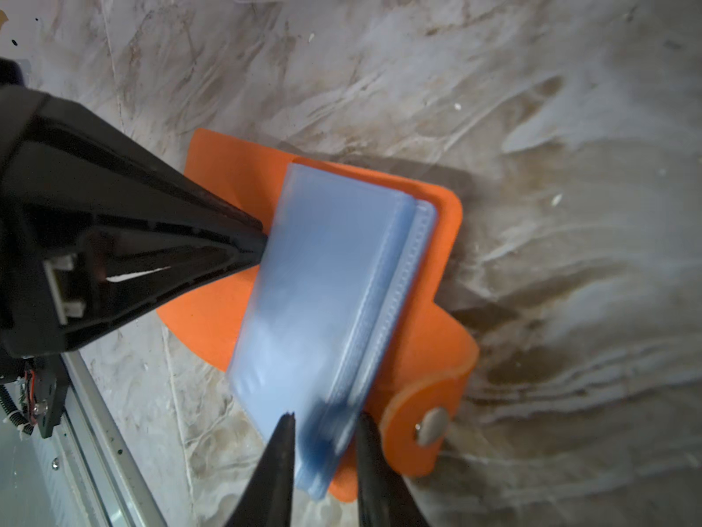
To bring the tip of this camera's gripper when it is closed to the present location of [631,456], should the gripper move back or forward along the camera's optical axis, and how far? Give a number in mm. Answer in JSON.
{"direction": "back", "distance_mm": 17}

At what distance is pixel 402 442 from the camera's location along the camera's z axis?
0.264 feet

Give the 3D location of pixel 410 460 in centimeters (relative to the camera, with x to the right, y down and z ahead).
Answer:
(1.6, 5.0, 8.3)

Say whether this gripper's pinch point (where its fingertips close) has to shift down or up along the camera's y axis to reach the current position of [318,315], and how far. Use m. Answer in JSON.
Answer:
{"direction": "up", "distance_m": 0.033}

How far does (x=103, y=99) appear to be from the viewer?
241mm

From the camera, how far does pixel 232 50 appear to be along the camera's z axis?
6.14 inches

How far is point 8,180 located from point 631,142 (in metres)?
0.149

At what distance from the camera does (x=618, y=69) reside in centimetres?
8.1

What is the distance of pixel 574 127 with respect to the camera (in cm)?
8.5

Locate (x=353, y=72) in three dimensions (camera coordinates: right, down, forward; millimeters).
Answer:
(0, -72, 118)

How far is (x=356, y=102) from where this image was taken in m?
0.118

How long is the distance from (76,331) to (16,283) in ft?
0.092

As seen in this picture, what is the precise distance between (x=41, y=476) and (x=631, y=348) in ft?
1.574

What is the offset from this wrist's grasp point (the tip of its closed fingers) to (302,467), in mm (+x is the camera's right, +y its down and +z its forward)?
(-7, 13, 2)

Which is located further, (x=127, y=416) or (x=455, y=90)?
(x=127, y=416)

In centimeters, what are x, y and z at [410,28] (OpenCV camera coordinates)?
(2.1, -7.9, 10.7)

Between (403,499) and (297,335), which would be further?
(297,335)

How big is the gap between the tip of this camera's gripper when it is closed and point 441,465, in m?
0.039

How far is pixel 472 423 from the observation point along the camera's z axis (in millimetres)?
94

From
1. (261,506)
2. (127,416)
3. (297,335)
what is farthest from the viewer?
(127,416)

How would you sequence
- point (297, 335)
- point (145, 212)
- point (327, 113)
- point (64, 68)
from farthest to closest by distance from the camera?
1. point (64, 68)
2. point (327, 113)
3. point (297, 335)
4. point (145, 212)

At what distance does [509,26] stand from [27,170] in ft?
0.449

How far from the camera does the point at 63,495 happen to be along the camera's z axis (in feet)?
0.809

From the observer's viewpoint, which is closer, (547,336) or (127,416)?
(547,336)

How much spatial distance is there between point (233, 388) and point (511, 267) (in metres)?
0.114

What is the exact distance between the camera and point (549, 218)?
8.7 cm

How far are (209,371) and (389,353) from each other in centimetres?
11.6
